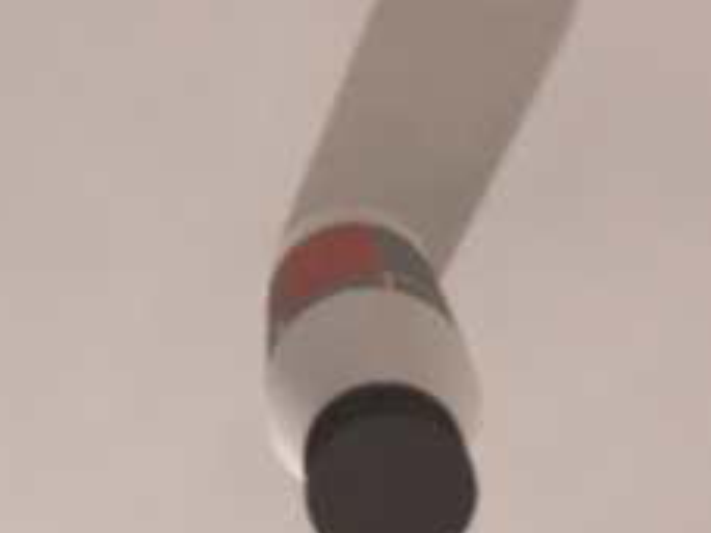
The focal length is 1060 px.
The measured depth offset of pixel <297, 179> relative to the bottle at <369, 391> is 83 millimetres.
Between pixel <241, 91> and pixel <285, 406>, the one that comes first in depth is pixel <285, 406>.
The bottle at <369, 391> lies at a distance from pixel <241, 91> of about 105 millimetres.
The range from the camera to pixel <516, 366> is 300 millimetres.
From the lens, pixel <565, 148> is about 280 millimetres away.
